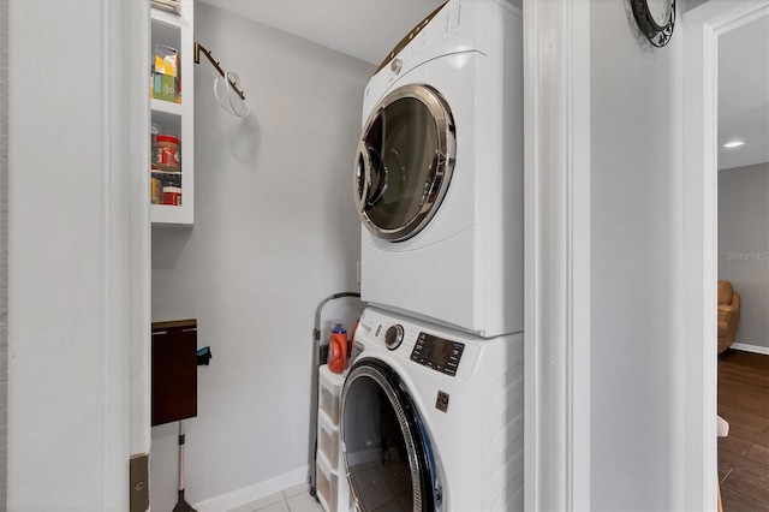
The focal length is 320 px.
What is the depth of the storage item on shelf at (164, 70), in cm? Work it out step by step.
Opposite edges: (167, 46), (166, 101)
True size ≈ 22.0 cm
Size in the image = √((167 − 166)² + (101 − 46)²) = 55 px
Depth = focal length × true size ÷ size in the image = 320 × 22.0 ÷ 55 = 128.0 cm
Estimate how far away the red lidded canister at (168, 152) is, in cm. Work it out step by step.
Opposite edges: (167, 134), (167, 171)
True size ≈ 14.7 cm
Size in the image = 171 − 134 = 37 px
Depth = focal length × true size ÷ size in the image = 320 × 14.7 ÷ 37 = 127.1 cm
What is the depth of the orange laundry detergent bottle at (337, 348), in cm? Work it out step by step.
Opposite edges: (340, 323), (336, 373)
True size ≈ 25.2 cm
Size in the image = √((340 − 336)² + (373 − 323)²) = 50 px
Depth = focal length × true size ÷ size in the image = 320 × 25.2 ÷ 50 = 161.3 cm
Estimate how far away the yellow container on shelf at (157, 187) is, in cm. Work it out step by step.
Opposite edges: (157, 174), (157, 204)
True size ≈ 11.7 cm
Size in the image = 204 − 174 = 30 px
Depth = focal length × true size ÷ size in the image = 320 × 11.7 ÷ 30 = 124.8 cm
